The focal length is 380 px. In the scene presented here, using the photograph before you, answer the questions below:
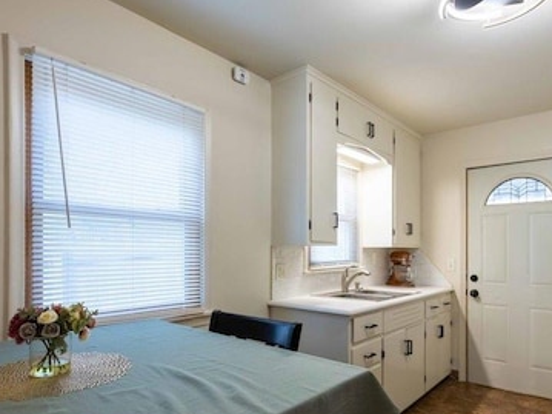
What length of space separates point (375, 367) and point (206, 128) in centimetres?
185

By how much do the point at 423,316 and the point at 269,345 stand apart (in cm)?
208

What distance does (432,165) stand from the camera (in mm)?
3967

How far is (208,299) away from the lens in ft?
7.28

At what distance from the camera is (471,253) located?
3.62 metres

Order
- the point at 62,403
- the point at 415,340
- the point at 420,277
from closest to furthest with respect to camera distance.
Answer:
the point at 62,403 < the point at 415,340 < the point at 420,277

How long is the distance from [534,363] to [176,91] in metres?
3.58

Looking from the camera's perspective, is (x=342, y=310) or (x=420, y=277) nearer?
(x=342, y=310)

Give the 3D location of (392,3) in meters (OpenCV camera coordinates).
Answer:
(0.56, -0.96, 1.94)

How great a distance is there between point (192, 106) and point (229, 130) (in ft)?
1.01

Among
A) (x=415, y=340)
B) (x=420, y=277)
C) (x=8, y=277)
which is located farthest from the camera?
(x=420, y=277)

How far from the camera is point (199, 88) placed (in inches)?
91.9

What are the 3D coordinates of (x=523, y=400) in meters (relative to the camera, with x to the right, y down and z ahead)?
(2.07, 1.63, 3.03)

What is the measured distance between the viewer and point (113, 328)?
5.54 ft

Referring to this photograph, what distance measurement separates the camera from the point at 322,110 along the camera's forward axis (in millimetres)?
2724

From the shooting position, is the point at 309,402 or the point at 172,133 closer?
the point at 309,402

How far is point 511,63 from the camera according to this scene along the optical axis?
2.55 meters

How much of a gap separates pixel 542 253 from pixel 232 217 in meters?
2.71

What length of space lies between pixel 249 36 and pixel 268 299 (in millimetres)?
1646

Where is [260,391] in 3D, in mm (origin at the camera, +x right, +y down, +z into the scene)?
(-42, 498, 962)

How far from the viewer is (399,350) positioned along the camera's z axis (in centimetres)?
266

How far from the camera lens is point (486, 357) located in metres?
3.41
